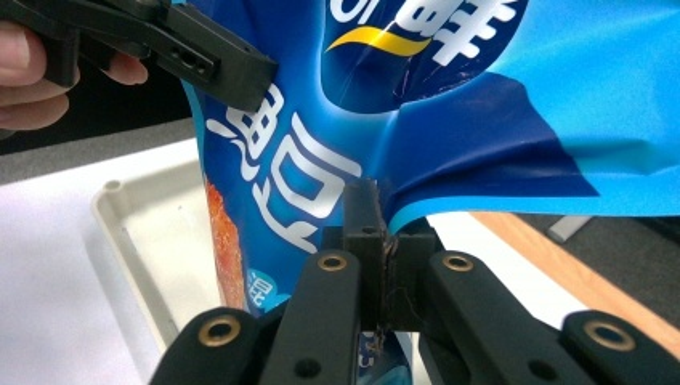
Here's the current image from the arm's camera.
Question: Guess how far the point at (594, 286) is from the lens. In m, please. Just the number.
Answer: 0.40

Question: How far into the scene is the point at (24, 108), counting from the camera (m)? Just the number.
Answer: 0.15

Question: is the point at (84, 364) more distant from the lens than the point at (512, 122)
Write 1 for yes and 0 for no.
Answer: 1

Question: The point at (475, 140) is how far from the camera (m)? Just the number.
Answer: 0.08

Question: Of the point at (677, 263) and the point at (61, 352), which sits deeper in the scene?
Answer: point at (677, 263)

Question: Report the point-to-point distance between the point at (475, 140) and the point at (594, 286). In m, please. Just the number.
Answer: 0.43

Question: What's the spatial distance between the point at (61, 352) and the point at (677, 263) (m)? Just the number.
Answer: 1.86

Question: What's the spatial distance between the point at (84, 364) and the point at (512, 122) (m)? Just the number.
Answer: 0.31

